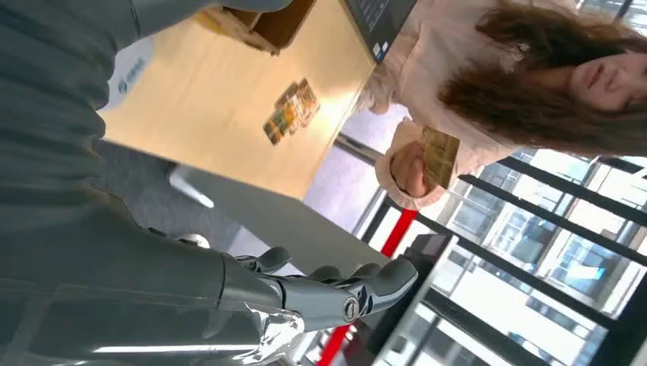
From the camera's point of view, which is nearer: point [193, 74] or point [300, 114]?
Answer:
point [193, 74]
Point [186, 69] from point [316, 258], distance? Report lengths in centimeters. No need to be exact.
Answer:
84
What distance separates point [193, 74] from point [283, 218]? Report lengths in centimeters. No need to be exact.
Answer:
87
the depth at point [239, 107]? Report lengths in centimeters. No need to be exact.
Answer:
47
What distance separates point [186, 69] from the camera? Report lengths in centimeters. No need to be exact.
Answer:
38
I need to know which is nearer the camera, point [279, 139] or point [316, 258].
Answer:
point [279, 139]
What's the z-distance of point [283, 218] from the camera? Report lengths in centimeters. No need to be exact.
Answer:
122
